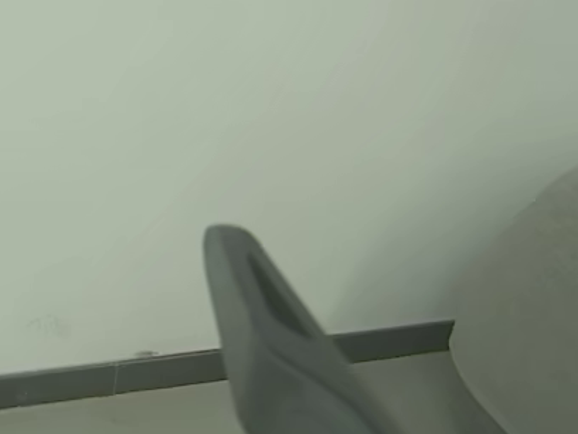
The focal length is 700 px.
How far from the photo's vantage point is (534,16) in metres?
0.70

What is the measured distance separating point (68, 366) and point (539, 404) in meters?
0.42

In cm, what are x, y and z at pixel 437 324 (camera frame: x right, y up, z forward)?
(16.2, -12.2, 90.1)

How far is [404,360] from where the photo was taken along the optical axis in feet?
2.95

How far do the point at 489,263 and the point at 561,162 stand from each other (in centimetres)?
19.2

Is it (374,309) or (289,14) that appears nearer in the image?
(289,14)

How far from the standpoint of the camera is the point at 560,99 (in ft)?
2.53

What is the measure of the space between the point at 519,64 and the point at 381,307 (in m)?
0.29

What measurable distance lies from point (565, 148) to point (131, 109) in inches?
18.42

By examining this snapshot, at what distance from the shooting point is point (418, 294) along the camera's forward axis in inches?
33.68

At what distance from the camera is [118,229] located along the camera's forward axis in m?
0.64

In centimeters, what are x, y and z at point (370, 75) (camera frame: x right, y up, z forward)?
(7.0, 12.7, 66.1)

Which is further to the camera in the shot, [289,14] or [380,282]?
[380,282]

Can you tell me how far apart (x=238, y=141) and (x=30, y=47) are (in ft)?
0.69

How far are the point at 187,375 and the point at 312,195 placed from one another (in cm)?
24.3

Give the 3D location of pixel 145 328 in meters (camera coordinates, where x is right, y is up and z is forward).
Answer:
(-0.147, -0.117, 0.722)

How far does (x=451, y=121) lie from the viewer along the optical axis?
730 millimetres

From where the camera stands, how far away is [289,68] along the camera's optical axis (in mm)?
622

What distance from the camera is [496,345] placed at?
0.68 metres

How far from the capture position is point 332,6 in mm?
604
